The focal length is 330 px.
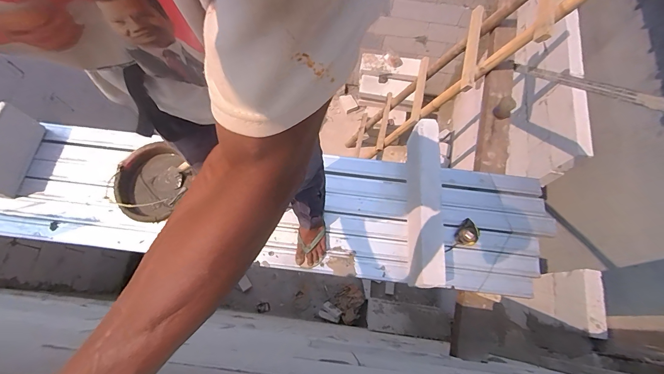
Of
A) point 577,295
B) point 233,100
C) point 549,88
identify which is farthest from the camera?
point 549,88

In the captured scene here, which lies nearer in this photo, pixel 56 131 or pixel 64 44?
pixel 64 44

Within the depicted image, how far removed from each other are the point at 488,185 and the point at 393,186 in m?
0.38

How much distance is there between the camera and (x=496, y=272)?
46.82 inches

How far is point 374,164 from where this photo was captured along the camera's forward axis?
1.38 metres

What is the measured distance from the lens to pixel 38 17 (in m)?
0.21

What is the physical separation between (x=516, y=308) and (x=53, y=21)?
1.99m

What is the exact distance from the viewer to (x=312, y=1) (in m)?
0.15

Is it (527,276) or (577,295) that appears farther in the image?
(577,295)

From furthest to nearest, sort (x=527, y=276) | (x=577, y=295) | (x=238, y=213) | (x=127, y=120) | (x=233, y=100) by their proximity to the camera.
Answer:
(x=127, y=120)
(x=577, y=295)
(x=527, y=276)
(x=238, y=213)
(x=233, y=100)

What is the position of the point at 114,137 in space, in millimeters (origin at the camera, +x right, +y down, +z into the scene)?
(-937, -212, 1416)

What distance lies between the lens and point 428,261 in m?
1.03

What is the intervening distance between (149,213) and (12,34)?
1.00m

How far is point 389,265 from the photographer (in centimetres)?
123.1

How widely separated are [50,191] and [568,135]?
231.4 cm

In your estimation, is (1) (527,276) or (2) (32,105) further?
(2) (32,105)

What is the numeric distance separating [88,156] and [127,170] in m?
0.38

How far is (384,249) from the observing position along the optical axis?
49.06 inches

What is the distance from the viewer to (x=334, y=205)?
1317 mm

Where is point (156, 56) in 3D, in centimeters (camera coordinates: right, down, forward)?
(-14.9, -11.1, 27.9)

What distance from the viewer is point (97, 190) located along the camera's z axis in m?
1.31

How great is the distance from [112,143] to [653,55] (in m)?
2.98

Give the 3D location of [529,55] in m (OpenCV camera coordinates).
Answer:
(1.257, -0.837, 2.096)
